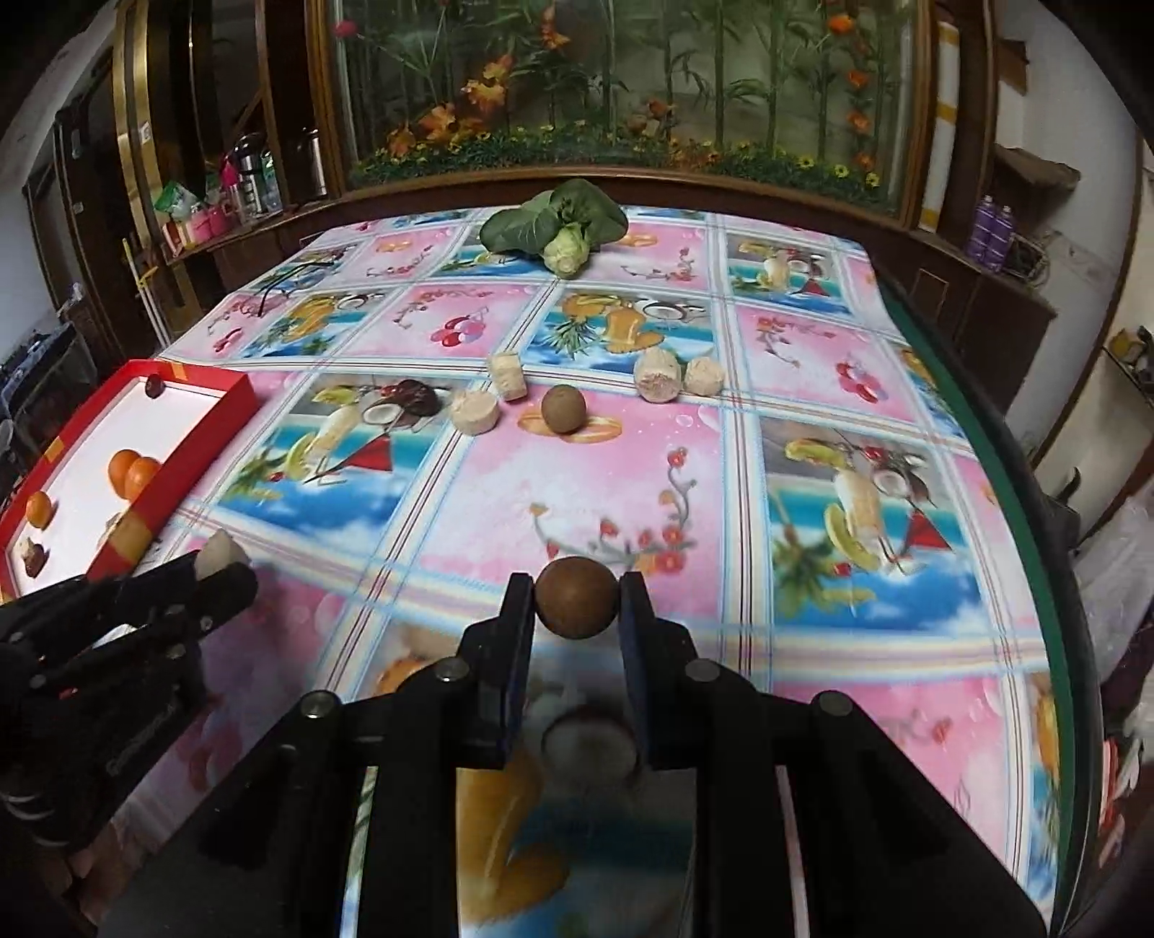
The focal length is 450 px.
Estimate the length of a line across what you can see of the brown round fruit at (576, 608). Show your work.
True span ≈ 2.1 cm
Opposite edges: (576, 557), (576, 638)
Span in the image = 638 - 557 = 81 px
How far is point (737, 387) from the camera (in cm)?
25.1
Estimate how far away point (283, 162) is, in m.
1.011
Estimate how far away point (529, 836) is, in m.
0.102
